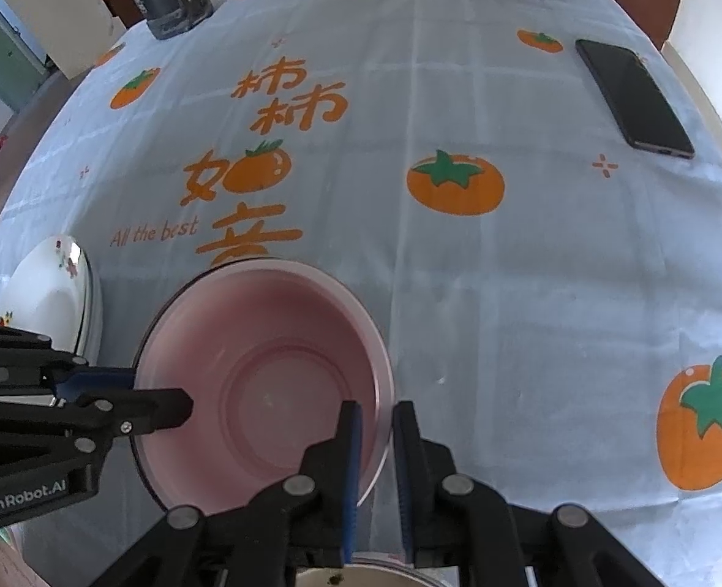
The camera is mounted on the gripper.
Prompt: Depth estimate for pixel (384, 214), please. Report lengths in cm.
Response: 23.5 centimeters

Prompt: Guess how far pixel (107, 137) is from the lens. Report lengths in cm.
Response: 37.0 centimeters

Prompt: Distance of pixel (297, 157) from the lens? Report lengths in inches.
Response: 10.6 inches

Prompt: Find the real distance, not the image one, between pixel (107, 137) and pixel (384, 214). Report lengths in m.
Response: 0.396 meters

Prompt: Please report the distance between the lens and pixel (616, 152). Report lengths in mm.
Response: 225 millimeters

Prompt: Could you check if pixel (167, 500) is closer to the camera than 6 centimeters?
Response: no

